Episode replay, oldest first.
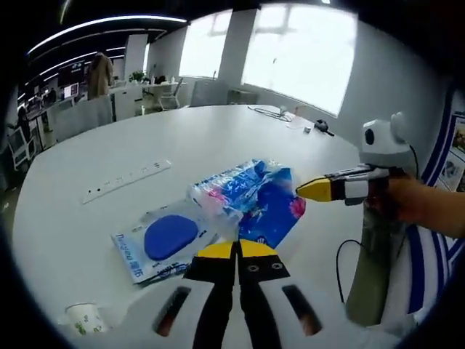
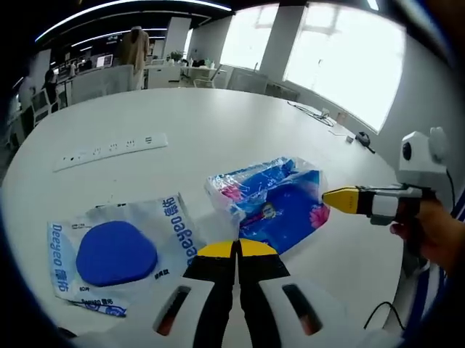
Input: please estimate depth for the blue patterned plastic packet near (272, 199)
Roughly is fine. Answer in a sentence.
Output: It's about 15 centimetres away.
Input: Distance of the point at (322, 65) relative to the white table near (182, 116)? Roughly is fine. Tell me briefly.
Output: 229 centimetres
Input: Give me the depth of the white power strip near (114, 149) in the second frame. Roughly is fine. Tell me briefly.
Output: Around 24 centimetres.
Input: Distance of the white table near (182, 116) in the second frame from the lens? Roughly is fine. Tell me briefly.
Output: About 42 centimetres from the camera.
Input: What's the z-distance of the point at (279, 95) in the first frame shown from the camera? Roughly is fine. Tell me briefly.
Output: 211 centimetres or so.
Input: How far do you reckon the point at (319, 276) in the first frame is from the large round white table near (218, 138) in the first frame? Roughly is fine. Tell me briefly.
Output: About 60 centimetres, straight-line.
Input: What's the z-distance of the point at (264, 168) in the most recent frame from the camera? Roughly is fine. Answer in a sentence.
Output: I'd say 18 centimetres.
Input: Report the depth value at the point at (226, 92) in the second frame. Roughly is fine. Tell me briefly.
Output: 82 centimetres.
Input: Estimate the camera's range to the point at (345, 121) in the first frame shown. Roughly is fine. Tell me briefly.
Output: Looks like 158 centimetres.
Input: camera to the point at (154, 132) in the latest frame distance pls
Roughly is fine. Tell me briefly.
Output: Roughly 32 centimetres.
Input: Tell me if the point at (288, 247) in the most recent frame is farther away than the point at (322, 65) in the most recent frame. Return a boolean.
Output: False
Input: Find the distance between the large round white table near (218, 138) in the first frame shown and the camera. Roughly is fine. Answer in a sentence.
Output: It's about 64 centimetres away.
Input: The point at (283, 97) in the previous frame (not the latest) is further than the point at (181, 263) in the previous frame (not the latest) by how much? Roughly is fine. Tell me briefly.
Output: Roughly 188 centimetres.
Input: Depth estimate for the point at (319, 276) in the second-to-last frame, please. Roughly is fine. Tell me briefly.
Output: Maybe 22 centimetres.
